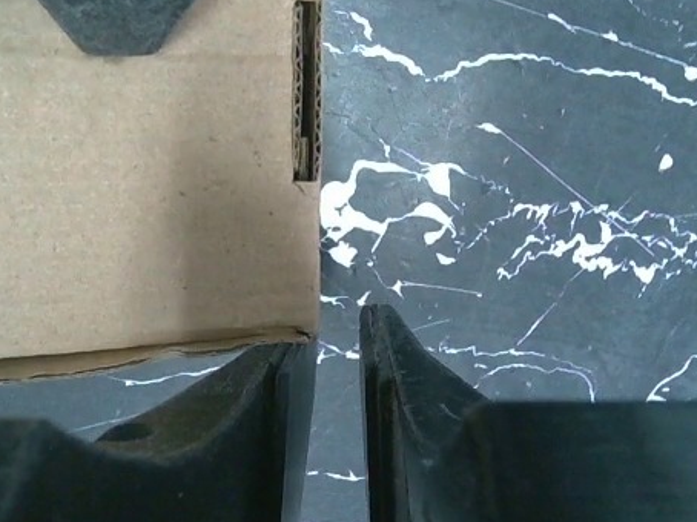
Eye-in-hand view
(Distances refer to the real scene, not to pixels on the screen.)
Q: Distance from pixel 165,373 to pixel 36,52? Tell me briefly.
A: I get 103mm.
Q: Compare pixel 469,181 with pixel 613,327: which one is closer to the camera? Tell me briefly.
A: That would be pixel 469,181.
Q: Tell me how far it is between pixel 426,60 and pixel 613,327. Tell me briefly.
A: Just about 111mm.
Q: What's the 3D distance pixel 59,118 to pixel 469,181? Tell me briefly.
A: approx 110mm
